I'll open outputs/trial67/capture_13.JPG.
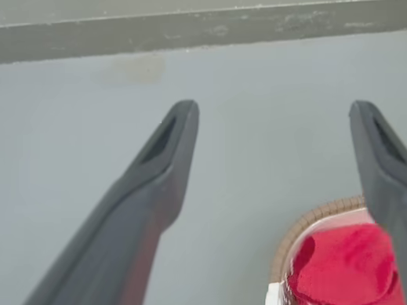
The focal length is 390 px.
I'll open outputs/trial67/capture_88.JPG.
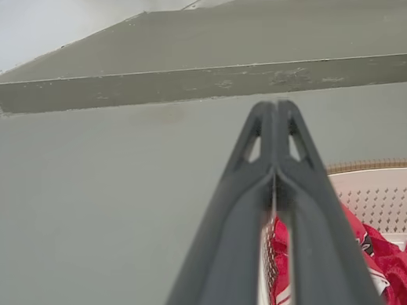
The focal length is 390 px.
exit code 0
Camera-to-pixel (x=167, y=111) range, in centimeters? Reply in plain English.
Roughly 77.2 cm.

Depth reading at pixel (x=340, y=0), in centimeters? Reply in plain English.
86.9 cm.

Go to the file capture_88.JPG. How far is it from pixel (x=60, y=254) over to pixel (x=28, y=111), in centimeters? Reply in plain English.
Roughly 34.0 cm in a straight line.

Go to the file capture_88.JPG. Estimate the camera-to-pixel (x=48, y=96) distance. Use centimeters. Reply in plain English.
The depth is 78.6 cm.

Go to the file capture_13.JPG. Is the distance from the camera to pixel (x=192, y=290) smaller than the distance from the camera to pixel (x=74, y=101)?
Yes.

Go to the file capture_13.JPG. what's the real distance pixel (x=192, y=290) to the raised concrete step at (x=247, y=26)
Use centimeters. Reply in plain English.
It's about 36.2 cm.

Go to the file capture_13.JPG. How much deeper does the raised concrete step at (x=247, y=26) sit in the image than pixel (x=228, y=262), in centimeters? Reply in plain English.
10.4 cm.

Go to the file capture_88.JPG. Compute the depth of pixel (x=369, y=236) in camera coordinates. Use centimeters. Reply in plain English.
51.3 cm from the camera.

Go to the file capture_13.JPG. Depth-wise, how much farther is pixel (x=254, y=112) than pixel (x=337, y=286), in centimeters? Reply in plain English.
Pixel (x=254, y=112) is 19.6 cm farther back.

